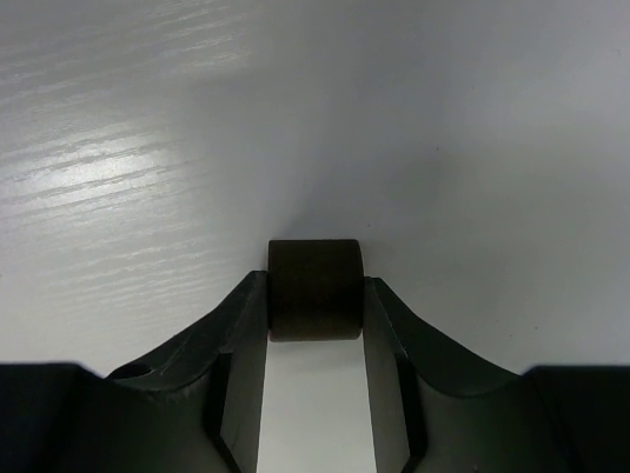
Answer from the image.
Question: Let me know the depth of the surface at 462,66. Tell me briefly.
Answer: Close to 13.4 centimeters.

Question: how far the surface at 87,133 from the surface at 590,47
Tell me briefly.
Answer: ~15.1 centimeters

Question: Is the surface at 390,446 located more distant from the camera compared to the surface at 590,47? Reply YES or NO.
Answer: NO.

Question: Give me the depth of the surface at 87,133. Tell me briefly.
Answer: It's about 13.5 centimeters away.

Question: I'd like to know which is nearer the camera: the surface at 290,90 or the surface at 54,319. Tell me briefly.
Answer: The surface at 290,90.

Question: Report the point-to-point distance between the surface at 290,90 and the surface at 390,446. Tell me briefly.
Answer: Estimated: 9.7 centimeters.

